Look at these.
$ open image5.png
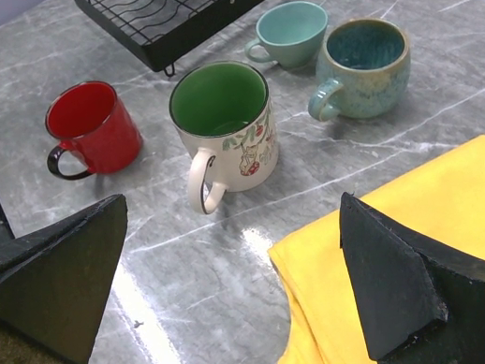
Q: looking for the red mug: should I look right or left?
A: left
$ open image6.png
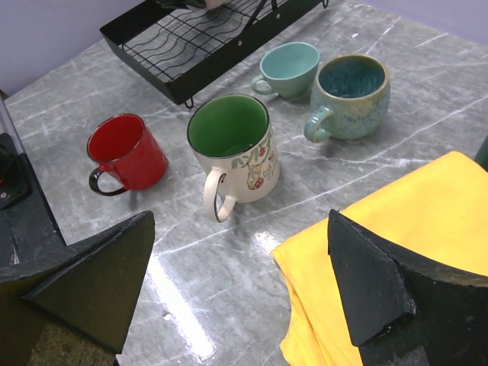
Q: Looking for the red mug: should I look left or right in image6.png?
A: left
